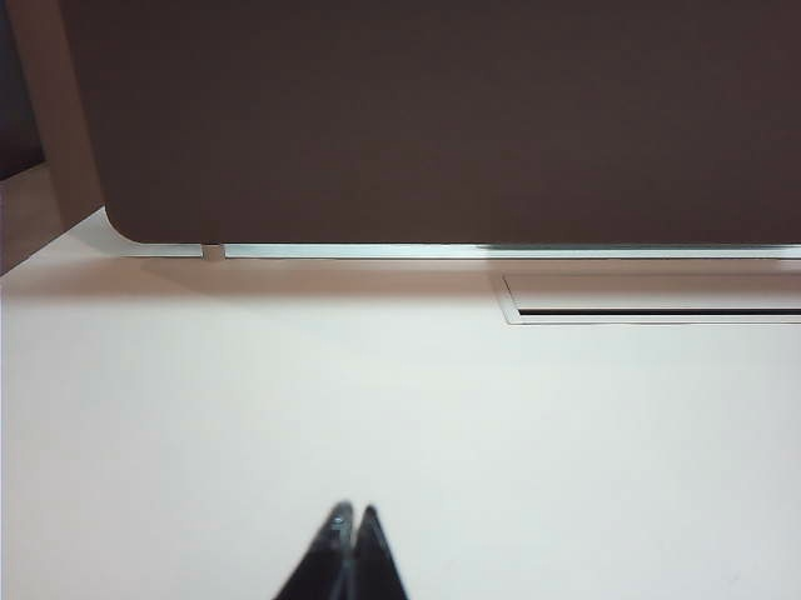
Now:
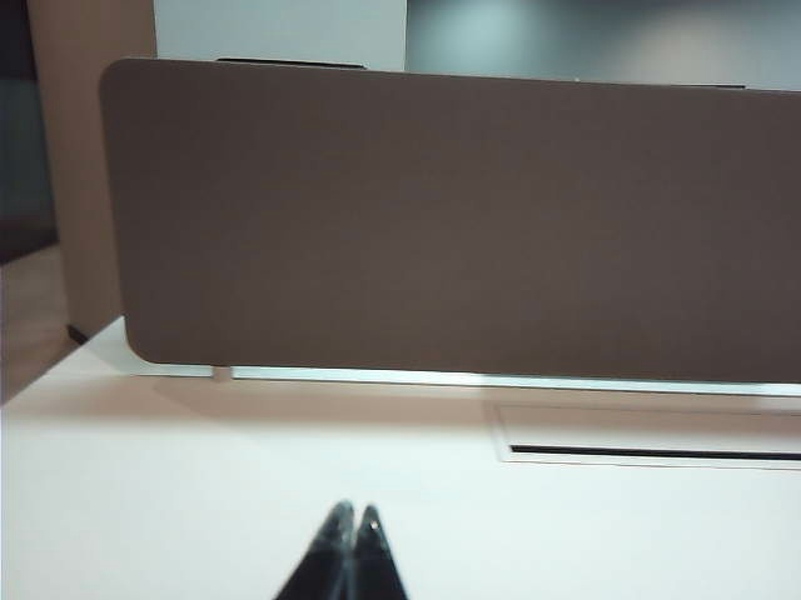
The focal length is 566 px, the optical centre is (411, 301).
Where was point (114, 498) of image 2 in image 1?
[102, 365]
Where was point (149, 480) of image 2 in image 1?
[139, 349]
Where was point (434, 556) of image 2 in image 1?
[440, 408]
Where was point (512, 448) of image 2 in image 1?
[520, 312]
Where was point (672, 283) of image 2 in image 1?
[696, 132]
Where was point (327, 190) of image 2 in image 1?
[309, 32]
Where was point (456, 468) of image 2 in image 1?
[461, 331]
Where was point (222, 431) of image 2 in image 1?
[214, 304]
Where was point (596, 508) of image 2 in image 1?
[610, 362]
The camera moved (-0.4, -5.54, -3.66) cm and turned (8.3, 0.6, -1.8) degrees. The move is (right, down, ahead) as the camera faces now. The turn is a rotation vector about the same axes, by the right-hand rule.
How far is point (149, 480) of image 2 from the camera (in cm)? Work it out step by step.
Match in image 1: (139, 349)
Lens distortion: small
Without the rotation = (139, 349) rotated by (-8.3, -0.6, 1.8) degrees = (123, 425)
Parallax in y = 425 - 480 = -55 px
Pixels from centre = 425 - 301 = 124 px
Depth = (focal length × move down - pixels from centre × move ahead) / parallax = (566 × (-5.54) - 124 × (-3.66)) / (-55) = (-3135.64 - (-453.84)) / (-55) = -2681.8 / (-55) = 48.8 cm
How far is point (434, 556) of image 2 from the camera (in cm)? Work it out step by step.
Match in image 1: (440, 408)
Lens distortion: small
Without the rotation = (440, 408) rotated by (-8.3, -0.6, 1.8) degrees = (430, 497)
Parallax in y = 497 - 556 = -59 px
Pixels from centre = 497 - 301 = 196 px
Depth = (focal length × move down - pixels from centre × move ahead) / parallax = (566 × (-5.54) - 196 × (-3.66)) / (-59) = (-3135.64 - (-717.36)) / (-59) = -2418.28 / (-59) = 41.0 cm
